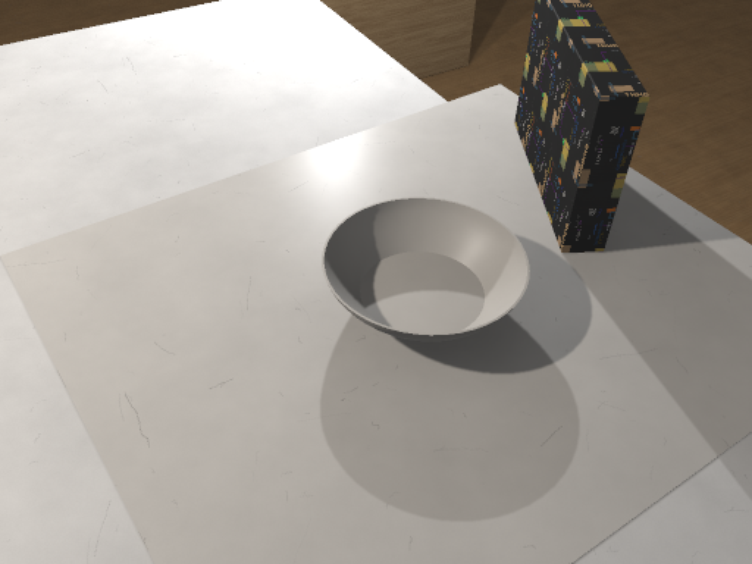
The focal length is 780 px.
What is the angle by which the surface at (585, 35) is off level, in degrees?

0 degrees

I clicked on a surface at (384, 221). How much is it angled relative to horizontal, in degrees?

53 degrees

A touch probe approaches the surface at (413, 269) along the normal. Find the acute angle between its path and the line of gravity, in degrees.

0 degrees

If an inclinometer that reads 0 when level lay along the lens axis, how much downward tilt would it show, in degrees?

43 degrees

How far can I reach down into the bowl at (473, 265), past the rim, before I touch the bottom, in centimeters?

3.1 centimetres

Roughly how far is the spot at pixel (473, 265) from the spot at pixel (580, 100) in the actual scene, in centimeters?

13.8 centimetres

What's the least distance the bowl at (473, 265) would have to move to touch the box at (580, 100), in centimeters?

5.2 centimetres

